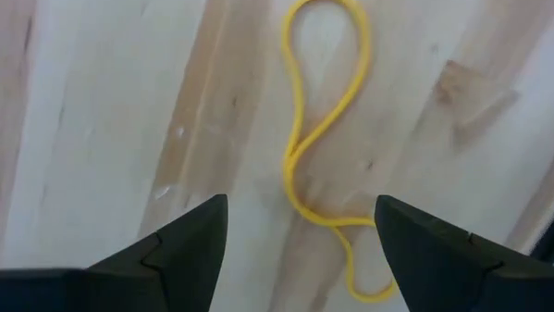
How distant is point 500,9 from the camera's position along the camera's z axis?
111 mm

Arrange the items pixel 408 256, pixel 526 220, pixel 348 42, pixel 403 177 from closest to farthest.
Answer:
pixel 408 256
pixel 348 42
pixel 403 177
pixel 526 220

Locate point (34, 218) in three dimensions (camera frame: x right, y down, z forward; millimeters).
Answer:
(-88, 23, 107)

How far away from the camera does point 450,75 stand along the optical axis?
11.6 cm

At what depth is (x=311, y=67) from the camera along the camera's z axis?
106mm

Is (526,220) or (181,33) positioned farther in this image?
(526,220)

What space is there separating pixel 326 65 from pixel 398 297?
0.120 m

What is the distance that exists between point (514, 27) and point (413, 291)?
107 mm

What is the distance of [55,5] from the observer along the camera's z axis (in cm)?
8.8

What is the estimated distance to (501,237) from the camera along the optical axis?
148 mm

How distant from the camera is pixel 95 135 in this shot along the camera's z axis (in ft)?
0.333

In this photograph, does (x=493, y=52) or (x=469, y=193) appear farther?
(x=469, y=193)

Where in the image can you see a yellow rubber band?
(318,131)

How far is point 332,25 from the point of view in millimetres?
103

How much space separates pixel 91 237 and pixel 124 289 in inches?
3.26

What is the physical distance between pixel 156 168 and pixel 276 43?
6.1 centimetres

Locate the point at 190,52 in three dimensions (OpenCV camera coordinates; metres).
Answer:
(-0.028, -0.034, 0.098)

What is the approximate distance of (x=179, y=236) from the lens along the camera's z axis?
7.2 cm
